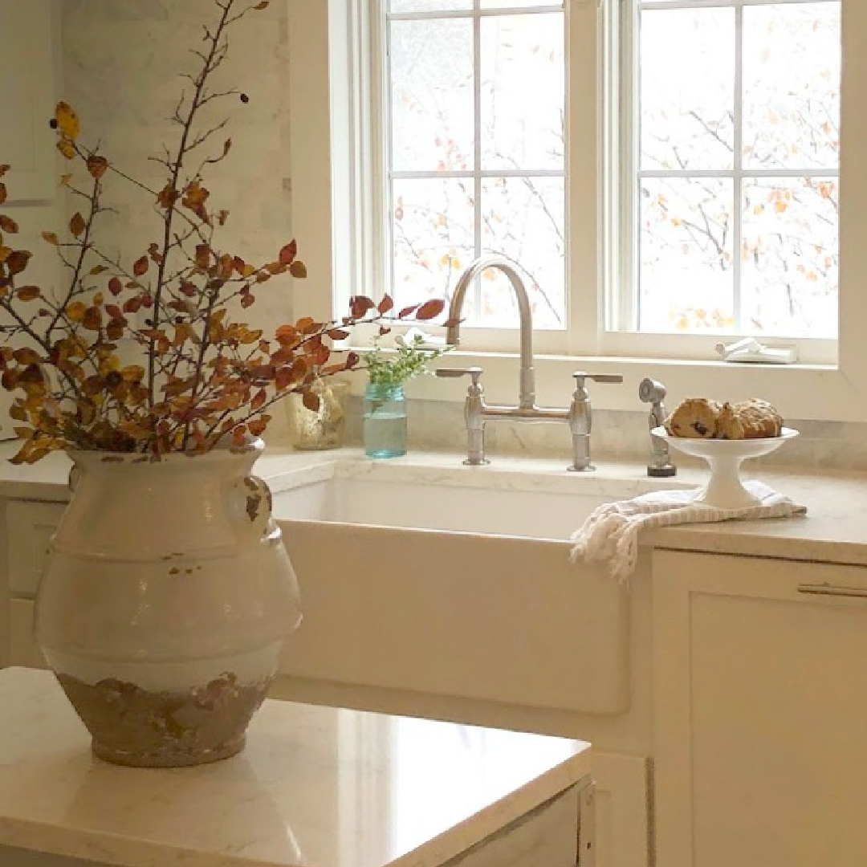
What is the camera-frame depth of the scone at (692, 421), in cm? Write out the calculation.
Edge pixels: (667, 418), (719, 418)
True size across the view ≈ 8.5 cm
Size in pixels = 719 - 667 = 52 px
Focal length ≈ 1670 px
Distance = focal length × true size / size in pixels = 1670 × 8.5 / 52 = 273.0 cm
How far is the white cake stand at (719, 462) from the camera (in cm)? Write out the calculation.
Edge pixels: (651, 434), (798, 434)
True size across the view ≈ 24.2 cm
Size in pixels = 798 - 651 = 147 px
Distance = focal length × true size / size in pixels = 1670 × 24.2 / 147 = 274.9 cm
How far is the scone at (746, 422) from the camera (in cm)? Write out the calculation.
Edge pixels: (718, 419), (782, 419)
True size across the view ≈ 10.5 cm
Size in pixels = 782 - 718 = 64 px
Distance = focal length × true size / size in pixels = 1670 × 10.5 / 64 = 274.0 cm
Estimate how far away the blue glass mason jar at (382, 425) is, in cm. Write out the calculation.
Edge pixels: (385, 383), (385, 459)
True size across the view ≈ 16.0 cm
Size in pixels = 459 - 383 = 76 px
Distance = focal length × true size / size in pixels = 1670 × 16.0 / 76 = 351.6 cm
